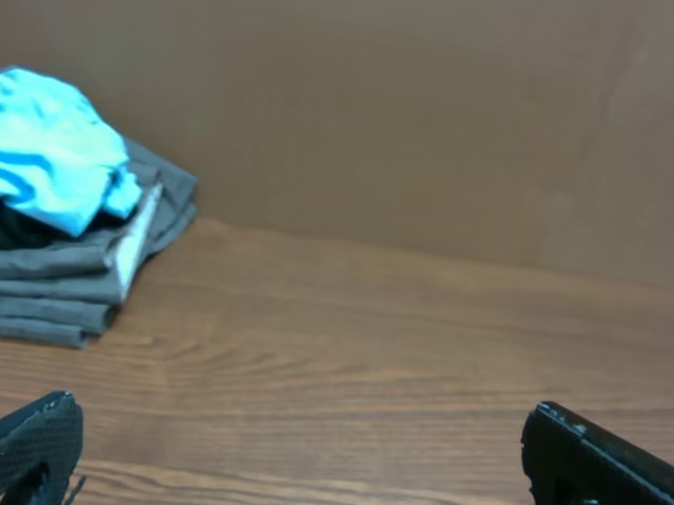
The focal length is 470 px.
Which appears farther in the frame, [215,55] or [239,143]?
[239,143]

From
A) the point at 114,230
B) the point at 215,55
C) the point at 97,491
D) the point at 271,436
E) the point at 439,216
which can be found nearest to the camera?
the point at 97,491

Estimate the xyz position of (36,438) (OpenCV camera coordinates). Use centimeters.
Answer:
(-5.2, 3.2, 7.6)

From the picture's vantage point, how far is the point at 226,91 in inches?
20.62

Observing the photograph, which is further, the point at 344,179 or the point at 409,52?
the point at 344,179

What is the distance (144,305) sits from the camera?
0.42 m

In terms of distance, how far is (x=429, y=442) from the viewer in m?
0.35

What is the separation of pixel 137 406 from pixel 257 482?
0.331 feet

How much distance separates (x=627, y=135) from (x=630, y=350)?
26.2 centimetres

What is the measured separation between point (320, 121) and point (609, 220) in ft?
1.36

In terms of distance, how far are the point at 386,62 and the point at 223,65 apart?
7.12 inches

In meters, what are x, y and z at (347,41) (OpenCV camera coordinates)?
(0.011, -0.231, 0.511)

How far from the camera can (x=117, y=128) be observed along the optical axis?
534 millimetres

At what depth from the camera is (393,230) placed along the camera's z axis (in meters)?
0.63

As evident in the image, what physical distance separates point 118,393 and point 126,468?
0.06m

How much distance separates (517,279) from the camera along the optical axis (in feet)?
2.08

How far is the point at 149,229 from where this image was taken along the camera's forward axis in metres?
0.48

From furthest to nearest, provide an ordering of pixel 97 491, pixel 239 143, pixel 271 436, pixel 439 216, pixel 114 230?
pixel 439 216, pixel 239 143, pixel 114 230, pixel 271 436, pixel 97 491

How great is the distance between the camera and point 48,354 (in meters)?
0.34

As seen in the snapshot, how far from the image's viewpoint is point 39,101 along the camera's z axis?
1.376ft

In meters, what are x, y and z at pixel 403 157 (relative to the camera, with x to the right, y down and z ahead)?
(0.081, -0.117, 0.582)

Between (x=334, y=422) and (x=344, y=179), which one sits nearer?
(x=334, y=422)

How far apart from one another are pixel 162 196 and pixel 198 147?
0.07 m
